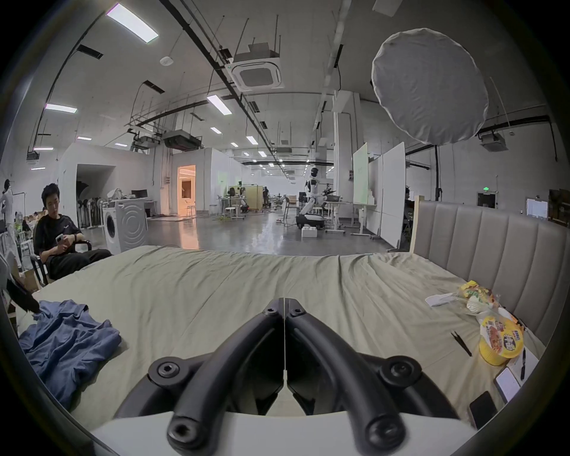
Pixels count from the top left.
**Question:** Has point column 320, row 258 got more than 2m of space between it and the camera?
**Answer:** No

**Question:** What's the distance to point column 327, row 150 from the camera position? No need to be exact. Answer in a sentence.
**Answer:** The depth at point column 327, row 150 is 7.04m.

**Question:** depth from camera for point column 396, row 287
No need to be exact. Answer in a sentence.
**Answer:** The range from the camera to point column 396, row 287 is 0.54m.

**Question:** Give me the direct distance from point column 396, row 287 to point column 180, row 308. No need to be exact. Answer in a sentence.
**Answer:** In the real scene, point column 396, row 287 and point column 180, row 308 are separated by 0.76m, point to point.

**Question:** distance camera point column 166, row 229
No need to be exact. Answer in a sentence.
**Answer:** Looking through the camera, point column 166, row 229 is about 4.13m away.

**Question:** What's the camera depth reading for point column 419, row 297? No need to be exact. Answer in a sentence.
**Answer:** Point column 419, row 297 has a depth from the camera of 0.45m.

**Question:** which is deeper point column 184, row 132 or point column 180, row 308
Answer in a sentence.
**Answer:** Of point column 184, row 132 and point column 180, row 308, the camera is farther from point column 184, row 132.

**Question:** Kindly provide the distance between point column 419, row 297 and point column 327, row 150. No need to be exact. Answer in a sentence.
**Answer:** Point column 419, row 297 and point column 327, row 150 sit about 7.74m from each other.

